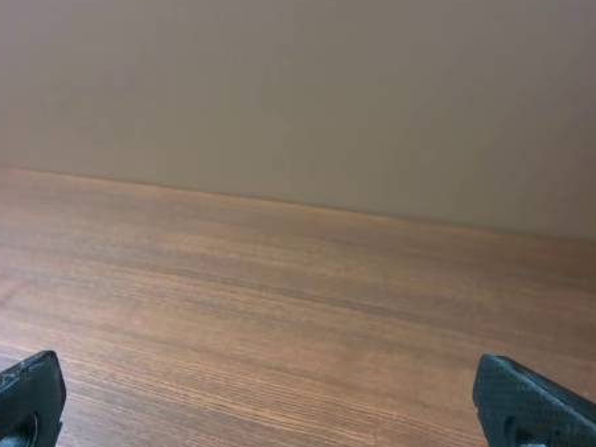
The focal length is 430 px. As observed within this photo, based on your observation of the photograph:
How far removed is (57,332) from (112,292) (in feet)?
0.22

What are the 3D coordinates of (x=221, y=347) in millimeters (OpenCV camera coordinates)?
(-66, 106, 368)

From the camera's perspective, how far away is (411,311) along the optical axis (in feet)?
1.40

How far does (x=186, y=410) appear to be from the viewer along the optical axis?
0.31 metres

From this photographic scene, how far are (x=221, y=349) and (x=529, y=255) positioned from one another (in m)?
0.39

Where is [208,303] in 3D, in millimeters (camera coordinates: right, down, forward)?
(-89, 79, 420)

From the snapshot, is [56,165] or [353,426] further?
[56,165]

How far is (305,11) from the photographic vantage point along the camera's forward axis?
52.3 cm

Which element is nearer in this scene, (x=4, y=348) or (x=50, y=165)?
(x=4, y=348)

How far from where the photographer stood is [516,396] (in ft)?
0.27

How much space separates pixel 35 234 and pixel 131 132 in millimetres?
216

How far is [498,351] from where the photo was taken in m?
0.38

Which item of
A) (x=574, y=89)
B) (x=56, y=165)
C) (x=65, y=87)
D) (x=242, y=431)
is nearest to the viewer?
(x=242, y=431)

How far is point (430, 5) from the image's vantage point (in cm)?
49.3

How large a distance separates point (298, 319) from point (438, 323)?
0.13 metres

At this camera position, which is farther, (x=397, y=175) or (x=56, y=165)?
(x=56, y=165)

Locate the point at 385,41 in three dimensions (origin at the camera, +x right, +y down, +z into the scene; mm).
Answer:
(105, -220, 520)

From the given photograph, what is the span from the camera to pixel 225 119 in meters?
0.61

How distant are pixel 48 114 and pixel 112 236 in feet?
0.97

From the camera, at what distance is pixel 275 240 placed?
54.0cm

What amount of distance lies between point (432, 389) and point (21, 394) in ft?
1.05

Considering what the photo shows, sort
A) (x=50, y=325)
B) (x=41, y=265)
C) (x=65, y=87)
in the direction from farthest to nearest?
(x=65, y=87) → (x=41, y=265) → (x=50, y=325)

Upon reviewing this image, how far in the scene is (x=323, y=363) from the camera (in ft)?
1.17
